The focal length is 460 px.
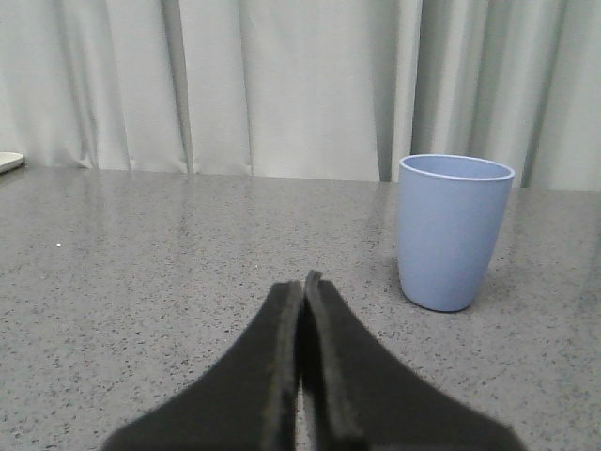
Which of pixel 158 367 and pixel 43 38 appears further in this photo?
pixel 43 38

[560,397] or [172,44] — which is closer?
[560,397]

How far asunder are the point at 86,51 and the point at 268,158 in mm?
288

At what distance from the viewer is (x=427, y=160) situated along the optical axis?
14.40 inches

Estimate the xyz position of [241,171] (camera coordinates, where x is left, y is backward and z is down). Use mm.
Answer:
(90, -696, -50)

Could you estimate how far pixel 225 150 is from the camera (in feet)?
2.243

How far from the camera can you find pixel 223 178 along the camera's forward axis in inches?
26.66

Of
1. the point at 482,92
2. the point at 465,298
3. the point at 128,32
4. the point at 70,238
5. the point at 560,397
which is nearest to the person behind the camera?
the point at 560,397

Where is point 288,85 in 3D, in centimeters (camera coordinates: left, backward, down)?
(1.8, -66.1, -17.0)

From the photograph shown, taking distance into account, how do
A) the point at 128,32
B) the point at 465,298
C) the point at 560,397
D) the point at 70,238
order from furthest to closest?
the point at 128,32, the point at 70,238, the point at 465,298, the point at 560,397

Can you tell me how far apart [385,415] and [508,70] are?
0.706 m

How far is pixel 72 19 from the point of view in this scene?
2.063 feet

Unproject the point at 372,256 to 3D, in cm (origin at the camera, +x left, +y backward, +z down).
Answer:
(-6.7, -43.1, 4.9)

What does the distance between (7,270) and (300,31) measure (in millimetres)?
454

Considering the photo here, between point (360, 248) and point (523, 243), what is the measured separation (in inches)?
6.91

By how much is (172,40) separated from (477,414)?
0.654m

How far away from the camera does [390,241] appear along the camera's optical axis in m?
0.472

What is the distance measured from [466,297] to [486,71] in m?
0.465

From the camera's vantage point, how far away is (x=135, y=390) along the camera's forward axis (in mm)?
251

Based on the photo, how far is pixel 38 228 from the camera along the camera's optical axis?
1.527 feet

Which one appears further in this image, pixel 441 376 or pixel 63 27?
pixel 63 27

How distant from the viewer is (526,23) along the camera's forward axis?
63.9cm

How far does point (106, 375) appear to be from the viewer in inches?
10.32
